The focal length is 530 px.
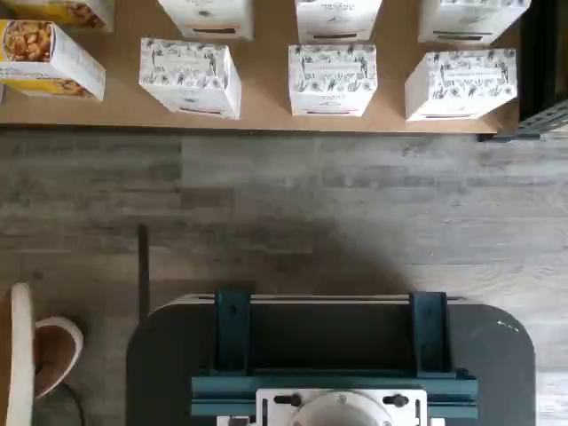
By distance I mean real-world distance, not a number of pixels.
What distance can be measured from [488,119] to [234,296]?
1.836ft

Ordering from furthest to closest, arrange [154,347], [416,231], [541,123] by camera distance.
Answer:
[416,231] → [541,123] → [154,347]

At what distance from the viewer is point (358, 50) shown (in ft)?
2.461

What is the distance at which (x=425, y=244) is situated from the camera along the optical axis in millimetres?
997

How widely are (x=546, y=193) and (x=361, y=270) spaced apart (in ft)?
1.206

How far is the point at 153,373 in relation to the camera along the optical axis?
2.214 ft

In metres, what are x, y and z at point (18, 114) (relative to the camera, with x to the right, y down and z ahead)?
(-0.476, -0.188, 0.939)

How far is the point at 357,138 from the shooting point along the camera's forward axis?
100.2 cm

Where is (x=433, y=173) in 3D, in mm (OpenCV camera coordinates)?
(264, -91, 996)

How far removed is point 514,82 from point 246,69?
43.7 cm

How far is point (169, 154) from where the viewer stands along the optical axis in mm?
1012

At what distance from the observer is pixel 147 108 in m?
0.932

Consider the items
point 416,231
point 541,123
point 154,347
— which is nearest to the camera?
point 154,347

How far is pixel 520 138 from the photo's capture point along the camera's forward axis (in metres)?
0.994

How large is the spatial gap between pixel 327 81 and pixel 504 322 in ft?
1.288

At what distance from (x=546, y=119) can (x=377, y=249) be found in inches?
14.12

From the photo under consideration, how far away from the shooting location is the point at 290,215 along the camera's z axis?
1005 millimetres

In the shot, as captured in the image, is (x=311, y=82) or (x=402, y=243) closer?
(x=311, y=82)

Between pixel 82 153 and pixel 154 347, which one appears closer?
pixel 154 347

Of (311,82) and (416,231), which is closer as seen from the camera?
(311,82)

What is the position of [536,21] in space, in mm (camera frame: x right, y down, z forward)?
(385, -315, 846)

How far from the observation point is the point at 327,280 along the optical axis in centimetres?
100.3

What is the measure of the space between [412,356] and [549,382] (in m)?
0.479
